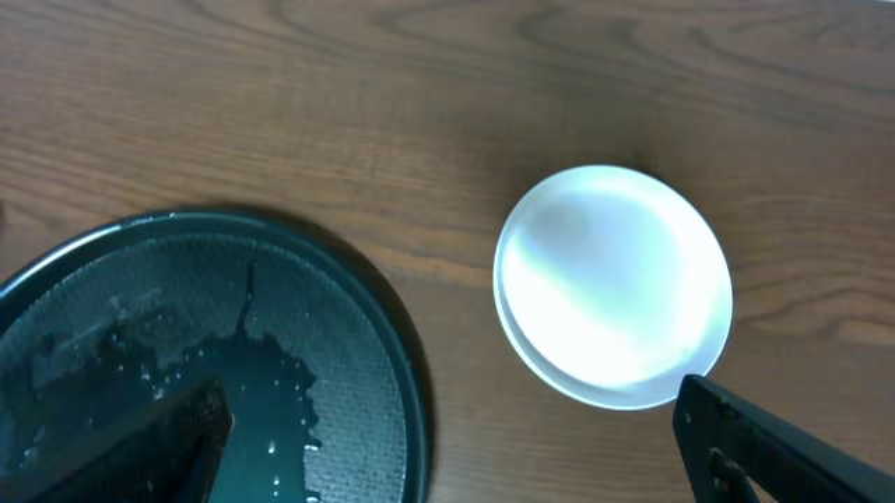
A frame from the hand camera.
Query: The stacked pale round plates seen at 614,285, left or right of the fingertips, and how much?
Result: 13.4 cm right.
Query: The wet tray seen at 343,369: how far in front of the fingers, along the direction the hand points?
Result: 19.9 cm.
Query: How far away from the viewer does the stacked pale round plates seen at 614,285 sit?
Result: 35.9 cm.
